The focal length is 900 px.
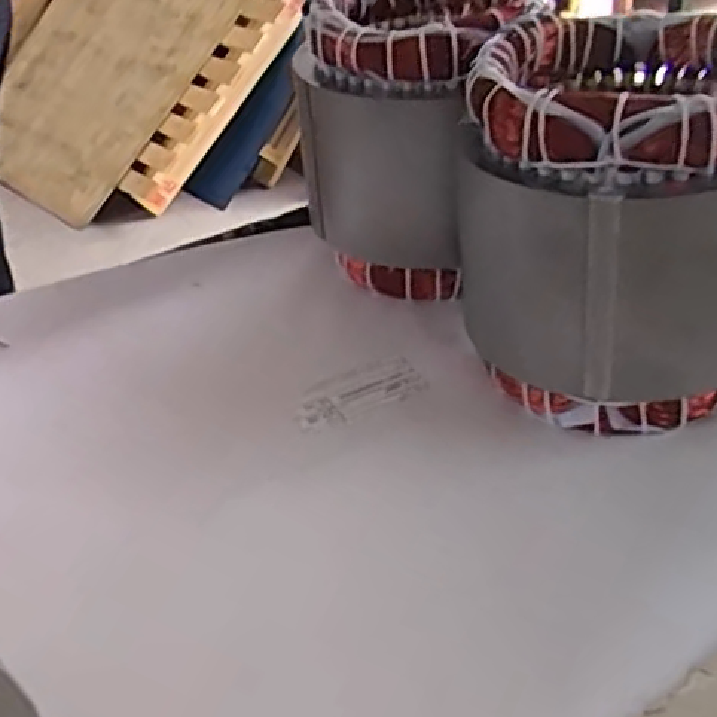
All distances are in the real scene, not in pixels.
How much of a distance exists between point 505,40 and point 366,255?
0.530 ft

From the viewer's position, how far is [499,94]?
38.4 centimetres

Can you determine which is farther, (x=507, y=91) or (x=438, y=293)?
(x=438, y=293)

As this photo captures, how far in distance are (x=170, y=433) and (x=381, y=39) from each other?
0.234m

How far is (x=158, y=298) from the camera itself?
58.0 cm

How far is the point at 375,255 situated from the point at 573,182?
188 millimetres

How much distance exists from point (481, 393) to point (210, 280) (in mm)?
211

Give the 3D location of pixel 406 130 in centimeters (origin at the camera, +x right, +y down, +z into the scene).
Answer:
(2.6, -12.3, 48.7)

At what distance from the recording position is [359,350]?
522mm

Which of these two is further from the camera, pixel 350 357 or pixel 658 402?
pixel 350 357

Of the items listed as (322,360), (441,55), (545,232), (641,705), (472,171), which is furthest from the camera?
(322,360)

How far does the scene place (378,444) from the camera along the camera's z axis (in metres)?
0.454

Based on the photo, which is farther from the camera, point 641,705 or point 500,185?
point 500,185

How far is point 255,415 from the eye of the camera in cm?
48.4

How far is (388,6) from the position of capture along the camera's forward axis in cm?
58.1

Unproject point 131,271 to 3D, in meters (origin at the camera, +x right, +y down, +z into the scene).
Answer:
(-0.148, -0.057, 0.594)

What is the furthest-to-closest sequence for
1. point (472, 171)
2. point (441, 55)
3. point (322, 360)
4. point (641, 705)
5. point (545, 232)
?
point (322, 360), point (441, 55), point (472, 171), point (545, 232), point (641, 705)

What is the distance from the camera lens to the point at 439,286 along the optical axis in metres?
0.549

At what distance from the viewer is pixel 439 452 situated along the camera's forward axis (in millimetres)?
442

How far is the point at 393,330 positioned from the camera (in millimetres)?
539

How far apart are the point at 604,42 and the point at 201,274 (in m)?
0.287

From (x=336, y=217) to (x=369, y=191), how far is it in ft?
0.111

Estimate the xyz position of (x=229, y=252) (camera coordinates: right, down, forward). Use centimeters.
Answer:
(-8.6, -7.1, 61.0)
